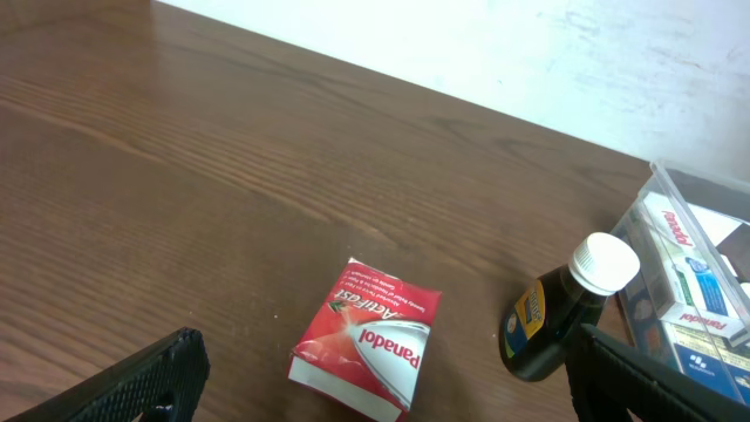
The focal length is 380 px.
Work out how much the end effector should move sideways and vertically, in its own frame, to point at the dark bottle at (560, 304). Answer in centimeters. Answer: Right 10.8 cm, then down 7.5 cm
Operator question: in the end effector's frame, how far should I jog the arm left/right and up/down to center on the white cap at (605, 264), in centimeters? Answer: Right 12.2 cm, then down 4.2 cm
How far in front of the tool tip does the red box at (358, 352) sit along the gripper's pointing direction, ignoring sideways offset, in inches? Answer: 3.5 in
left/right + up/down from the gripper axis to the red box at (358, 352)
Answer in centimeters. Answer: Left 1.1 cm, then down 9.6 cm
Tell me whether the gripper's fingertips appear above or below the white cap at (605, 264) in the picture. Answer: Below
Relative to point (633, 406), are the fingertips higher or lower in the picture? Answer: Higher
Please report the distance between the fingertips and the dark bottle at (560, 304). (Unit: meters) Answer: 0.169 m
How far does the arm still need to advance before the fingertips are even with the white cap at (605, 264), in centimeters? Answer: 9.9 cm
